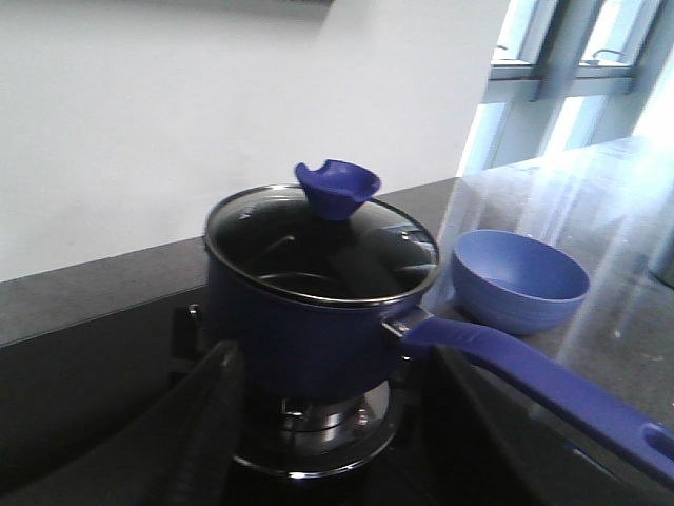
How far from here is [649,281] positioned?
2.389 ft

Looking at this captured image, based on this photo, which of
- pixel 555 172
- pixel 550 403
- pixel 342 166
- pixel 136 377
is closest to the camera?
pixel 550 403

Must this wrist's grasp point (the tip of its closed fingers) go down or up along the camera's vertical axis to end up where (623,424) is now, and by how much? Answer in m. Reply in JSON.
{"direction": "down", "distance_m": 0.045}

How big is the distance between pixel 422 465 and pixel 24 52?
1.442 feet

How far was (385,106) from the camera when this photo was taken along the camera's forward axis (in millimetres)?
752

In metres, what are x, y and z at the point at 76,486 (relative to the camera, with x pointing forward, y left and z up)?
(0.062, 0.031, -0.030)

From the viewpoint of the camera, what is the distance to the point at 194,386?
8.9 centimetres

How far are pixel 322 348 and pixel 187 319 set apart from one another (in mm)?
146

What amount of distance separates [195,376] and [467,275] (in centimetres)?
47.6

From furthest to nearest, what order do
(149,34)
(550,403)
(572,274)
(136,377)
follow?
(572,274) → (149,34) → (136,377) → (550,403)

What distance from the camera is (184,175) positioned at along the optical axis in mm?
573

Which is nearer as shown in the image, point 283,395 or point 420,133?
point 283,395

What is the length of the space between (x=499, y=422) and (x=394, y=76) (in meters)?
0.700

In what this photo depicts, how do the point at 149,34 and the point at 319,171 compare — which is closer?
the point at 319,171

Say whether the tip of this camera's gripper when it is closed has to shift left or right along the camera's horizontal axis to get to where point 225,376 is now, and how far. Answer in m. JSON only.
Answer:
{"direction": "left", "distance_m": 0.020}

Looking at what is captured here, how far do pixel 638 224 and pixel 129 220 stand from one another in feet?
2.726

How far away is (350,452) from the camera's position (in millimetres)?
365

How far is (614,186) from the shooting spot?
3.580 ft

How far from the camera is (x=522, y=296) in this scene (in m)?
0.494

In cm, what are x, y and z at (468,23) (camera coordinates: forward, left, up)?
(78.9, -19.7, 31.4)

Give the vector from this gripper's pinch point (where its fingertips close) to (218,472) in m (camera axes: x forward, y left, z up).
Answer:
(-0.020, 0.021, -0.011)

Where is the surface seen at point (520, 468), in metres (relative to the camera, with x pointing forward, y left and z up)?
(0.069, -0.024, -0.031)

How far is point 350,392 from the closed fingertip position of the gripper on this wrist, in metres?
0.230

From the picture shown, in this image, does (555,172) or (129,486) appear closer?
(129,486)

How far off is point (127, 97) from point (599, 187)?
931 mm

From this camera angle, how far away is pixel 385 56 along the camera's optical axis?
70.4 centimetres

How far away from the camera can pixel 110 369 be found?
1.390ft
